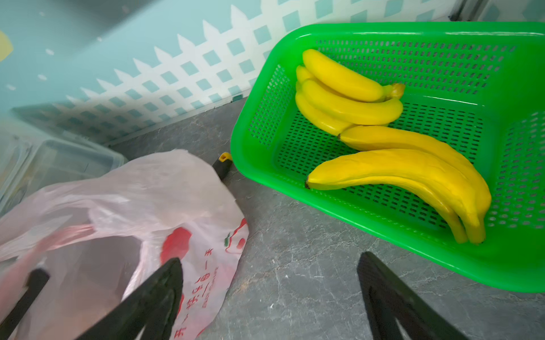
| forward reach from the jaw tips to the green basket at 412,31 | 0.247 meters. |
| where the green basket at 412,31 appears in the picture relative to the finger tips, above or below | Above. |
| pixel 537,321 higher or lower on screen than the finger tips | Lower. |
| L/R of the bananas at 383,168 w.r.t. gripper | Right. |
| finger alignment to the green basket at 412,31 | 0.195 meters to the right and 0.124 meters up. |
